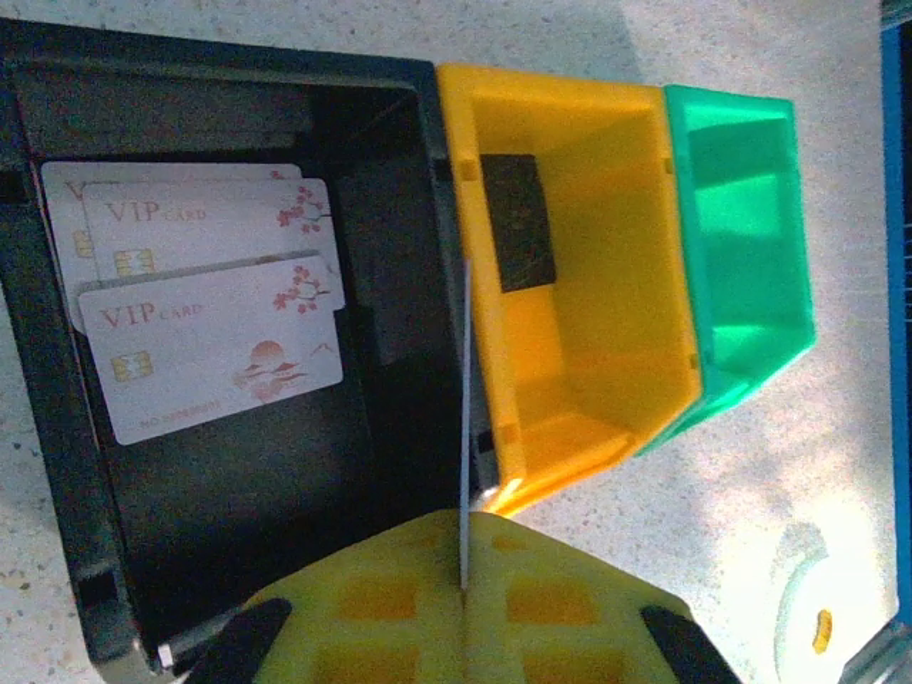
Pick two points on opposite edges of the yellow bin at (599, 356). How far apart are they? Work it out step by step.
Physical size ≈ 17.8 cm
Edges: (551, 76), (596, 471)
Size in the image = √((596 − 551)² + (471 − 76)²) = 398 px
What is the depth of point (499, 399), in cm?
18.6
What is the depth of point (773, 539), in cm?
45.1
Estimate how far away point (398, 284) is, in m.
0.201
